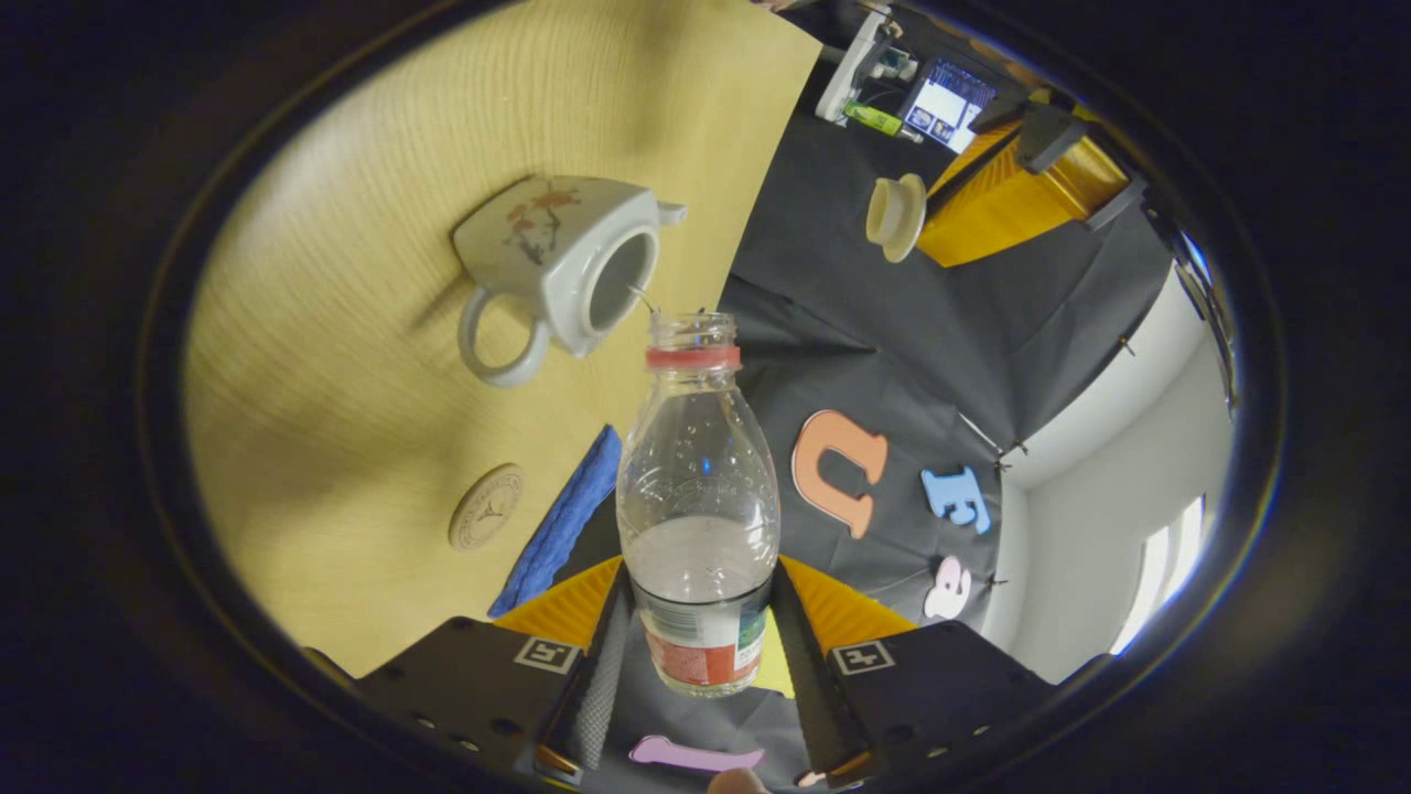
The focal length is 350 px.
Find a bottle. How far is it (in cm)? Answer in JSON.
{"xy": [698, 489], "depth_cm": 10.6}
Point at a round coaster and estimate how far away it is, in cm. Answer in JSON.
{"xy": [492, 497], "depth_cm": 30.9}
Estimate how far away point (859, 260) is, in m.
0.94
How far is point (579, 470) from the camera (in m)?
0.57
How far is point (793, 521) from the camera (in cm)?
79.5
